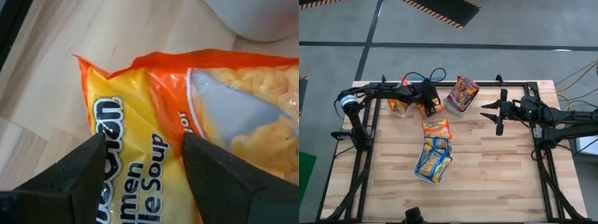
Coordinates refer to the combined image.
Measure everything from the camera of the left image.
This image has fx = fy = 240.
To point right at the held orange packet located at (217, 114), I need to shift 0.031 metres right and 0.015 metres up.
